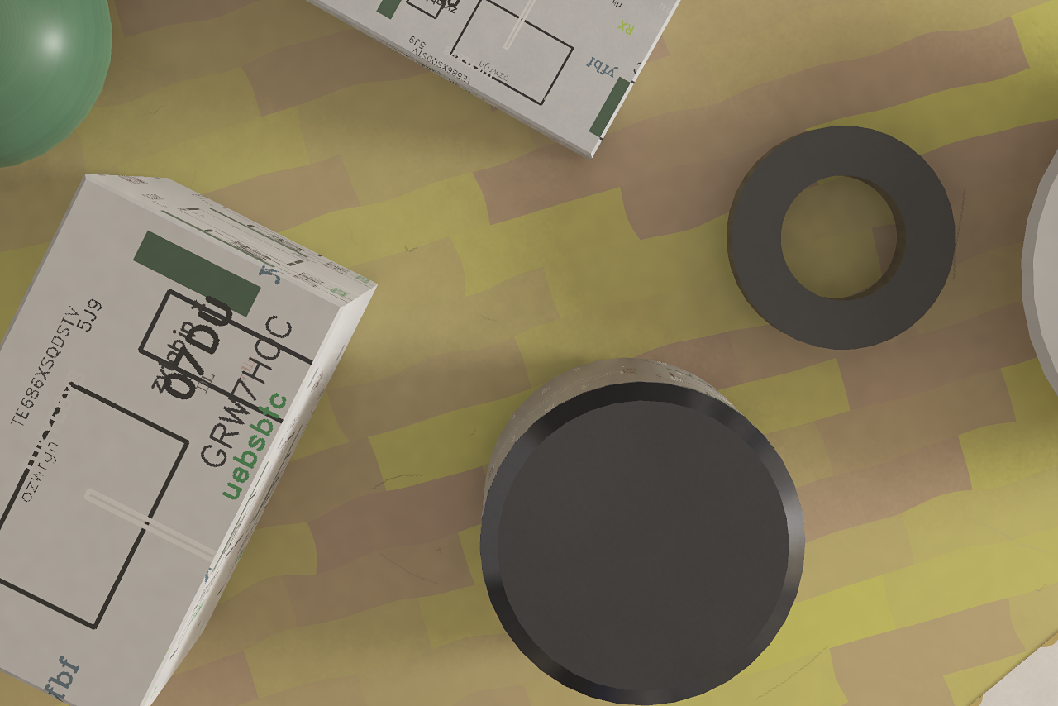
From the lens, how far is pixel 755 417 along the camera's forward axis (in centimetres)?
79.6

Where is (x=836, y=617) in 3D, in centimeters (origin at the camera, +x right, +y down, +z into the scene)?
(8.1, 7.0, 79.8)

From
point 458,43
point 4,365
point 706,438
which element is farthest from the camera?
point 458,43

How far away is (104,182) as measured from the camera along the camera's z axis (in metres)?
0.643

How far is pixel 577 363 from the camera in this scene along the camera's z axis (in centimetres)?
79.5

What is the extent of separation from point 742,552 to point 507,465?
57mm

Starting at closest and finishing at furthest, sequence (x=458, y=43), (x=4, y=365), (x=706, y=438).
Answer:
(x=4, y=365), (x=706, y=438), (x=458, y=43)

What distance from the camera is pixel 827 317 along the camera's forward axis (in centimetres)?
77.5

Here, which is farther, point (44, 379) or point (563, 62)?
point (563, 62)

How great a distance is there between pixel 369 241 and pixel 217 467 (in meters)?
0.163

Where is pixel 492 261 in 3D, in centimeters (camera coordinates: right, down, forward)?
(-1.0, -2.4, 79.3)

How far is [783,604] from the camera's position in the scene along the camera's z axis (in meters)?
0.689

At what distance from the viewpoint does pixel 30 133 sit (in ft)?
2.433

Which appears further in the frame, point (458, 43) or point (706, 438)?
point (458, 43)

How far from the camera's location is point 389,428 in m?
0.795

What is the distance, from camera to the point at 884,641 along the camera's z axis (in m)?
0.799

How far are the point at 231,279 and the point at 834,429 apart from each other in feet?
0.706

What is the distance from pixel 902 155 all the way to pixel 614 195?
0.248 ft

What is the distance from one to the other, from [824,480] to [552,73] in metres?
0.133

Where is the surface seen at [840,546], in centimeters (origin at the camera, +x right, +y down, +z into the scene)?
(8.2, 5.1, 79.7)

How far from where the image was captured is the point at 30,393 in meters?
0.640

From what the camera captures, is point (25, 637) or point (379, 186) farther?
point (379, 186)

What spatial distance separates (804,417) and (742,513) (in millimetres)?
114
